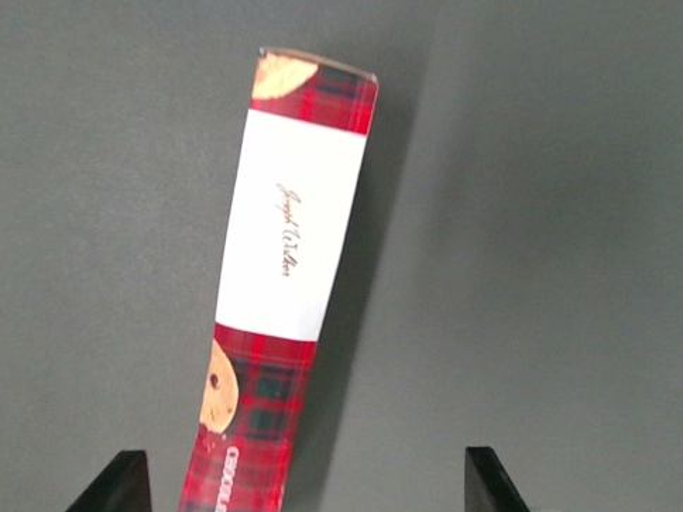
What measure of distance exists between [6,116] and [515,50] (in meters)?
0.24

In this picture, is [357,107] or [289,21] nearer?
[357,107]

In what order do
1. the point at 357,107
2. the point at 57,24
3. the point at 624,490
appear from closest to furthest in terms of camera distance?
1. the point at 357,107
2. the point at 57,24
3. the point at 624,490

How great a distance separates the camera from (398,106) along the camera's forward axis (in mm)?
261

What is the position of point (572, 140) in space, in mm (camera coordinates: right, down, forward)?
(112, -56, 267)

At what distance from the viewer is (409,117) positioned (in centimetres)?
26.3

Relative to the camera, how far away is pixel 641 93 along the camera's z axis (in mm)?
262

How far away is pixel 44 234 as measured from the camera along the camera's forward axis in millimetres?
268

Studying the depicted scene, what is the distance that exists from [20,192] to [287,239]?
0.521ft

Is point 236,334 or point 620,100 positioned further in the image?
point 620,100

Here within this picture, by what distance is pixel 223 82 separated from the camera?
10.12 inches

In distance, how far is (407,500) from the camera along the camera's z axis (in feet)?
1.00

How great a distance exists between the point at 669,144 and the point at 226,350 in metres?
0.23

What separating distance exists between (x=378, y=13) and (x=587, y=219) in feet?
0.47

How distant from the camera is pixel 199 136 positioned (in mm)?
262

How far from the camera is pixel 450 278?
28.0cm

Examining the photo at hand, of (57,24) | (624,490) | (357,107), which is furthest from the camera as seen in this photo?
(624,490)

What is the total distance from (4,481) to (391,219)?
0.834ft

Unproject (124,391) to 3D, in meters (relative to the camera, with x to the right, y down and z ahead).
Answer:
(-0.114, 0.072, 0.286)

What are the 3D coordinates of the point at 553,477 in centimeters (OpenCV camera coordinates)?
(12.0, 12.5, 30.3)

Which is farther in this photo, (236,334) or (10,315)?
(10,315)

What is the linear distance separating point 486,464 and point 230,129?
0.19 meters

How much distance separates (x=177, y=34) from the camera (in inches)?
9.92
